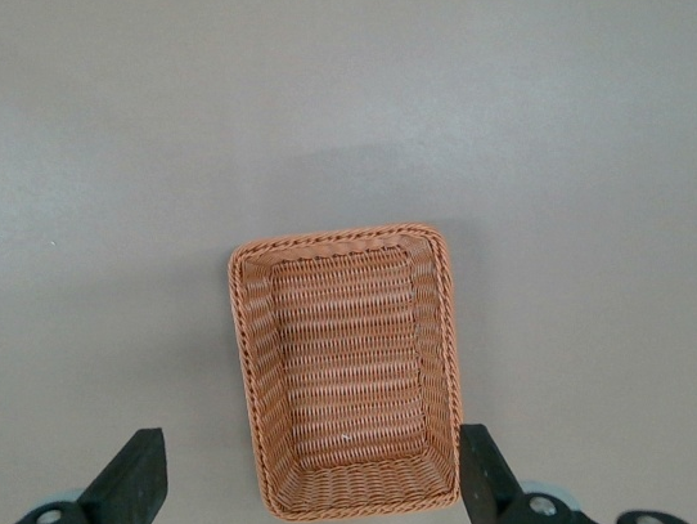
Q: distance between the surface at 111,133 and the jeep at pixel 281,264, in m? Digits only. Not in frame.
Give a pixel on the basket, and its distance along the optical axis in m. 346,374, 0.622 metres
